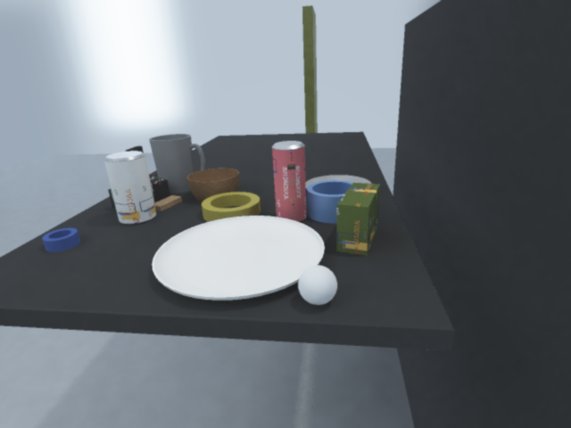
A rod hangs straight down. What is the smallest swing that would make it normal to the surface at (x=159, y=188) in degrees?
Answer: about 90 deg
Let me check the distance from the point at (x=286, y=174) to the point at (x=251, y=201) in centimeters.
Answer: about 11.1 centimeters
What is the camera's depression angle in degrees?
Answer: about 22 deg
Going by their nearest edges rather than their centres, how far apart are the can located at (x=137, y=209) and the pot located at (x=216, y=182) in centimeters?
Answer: about 8.1 centimeters
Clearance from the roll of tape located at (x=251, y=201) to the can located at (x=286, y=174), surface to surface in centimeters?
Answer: about 4.0 centimeters
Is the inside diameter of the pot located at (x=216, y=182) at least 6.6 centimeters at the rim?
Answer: yes
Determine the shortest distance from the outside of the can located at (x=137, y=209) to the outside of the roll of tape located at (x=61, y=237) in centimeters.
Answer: about 7.2 centimeters
